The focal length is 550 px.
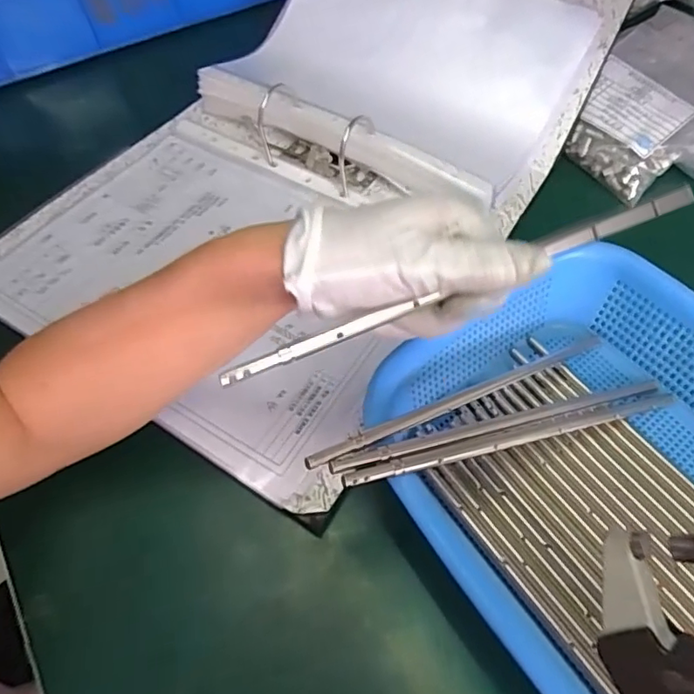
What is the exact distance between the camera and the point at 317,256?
0.735ft

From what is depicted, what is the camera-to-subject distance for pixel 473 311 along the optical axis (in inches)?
9.32

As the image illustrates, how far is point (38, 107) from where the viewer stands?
0.596m

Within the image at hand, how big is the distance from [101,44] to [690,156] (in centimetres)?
58.8

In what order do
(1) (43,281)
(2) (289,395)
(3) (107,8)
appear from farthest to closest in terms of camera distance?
(3) (107,8)
(1) (43,281)
(2) (289,395)

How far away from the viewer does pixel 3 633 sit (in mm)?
523

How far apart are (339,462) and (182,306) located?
101mm

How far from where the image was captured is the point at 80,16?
537 mm

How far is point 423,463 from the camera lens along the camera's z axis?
0.270 metres

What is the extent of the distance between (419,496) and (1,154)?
0.618 m

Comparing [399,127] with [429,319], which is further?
[399,127]

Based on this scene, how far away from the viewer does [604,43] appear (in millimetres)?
449

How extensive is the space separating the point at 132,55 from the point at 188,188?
23.2 cm

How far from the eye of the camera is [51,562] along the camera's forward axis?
333 mm

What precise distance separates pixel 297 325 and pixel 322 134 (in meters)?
0.181

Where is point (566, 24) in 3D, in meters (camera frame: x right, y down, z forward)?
(0.198, -0.289, 0.446)

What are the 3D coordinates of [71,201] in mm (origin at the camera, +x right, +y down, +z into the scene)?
(-224, -122, 467)

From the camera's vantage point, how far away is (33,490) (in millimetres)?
342

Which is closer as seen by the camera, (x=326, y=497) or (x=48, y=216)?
(x=326, y=497)

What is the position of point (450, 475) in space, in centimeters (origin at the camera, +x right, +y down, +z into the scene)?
(6.1, 7.2, 32.5)

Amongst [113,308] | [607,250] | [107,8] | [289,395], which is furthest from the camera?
[107,8]

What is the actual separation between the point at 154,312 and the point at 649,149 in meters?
0.409
